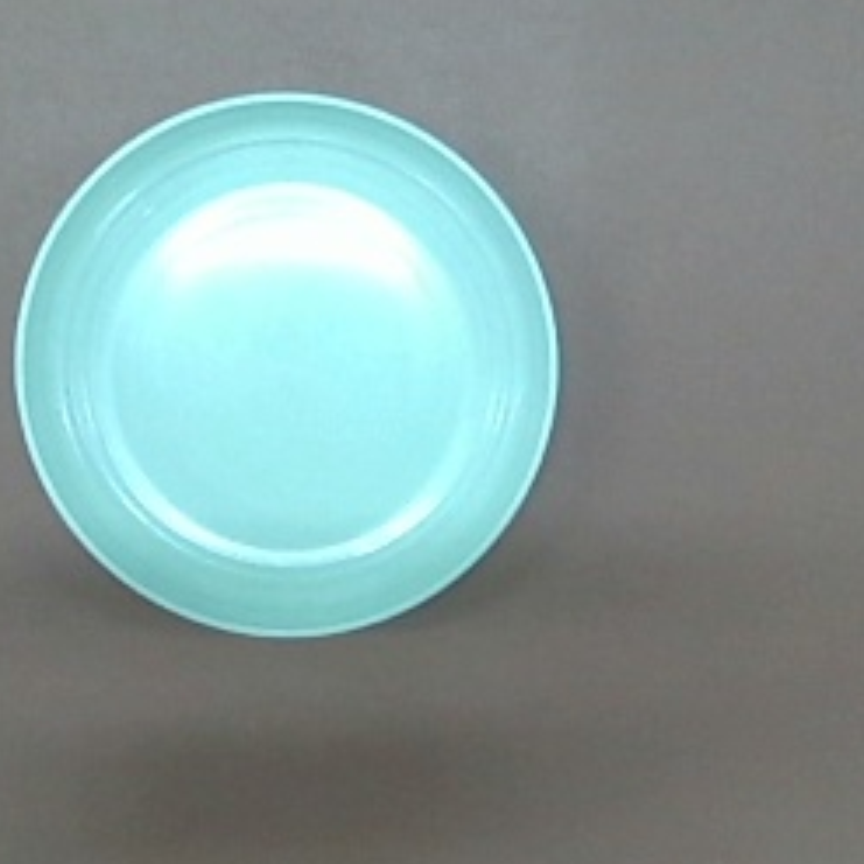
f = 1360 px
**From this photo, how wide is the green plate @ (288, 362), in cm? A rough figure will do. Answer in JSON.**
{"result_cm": 20}

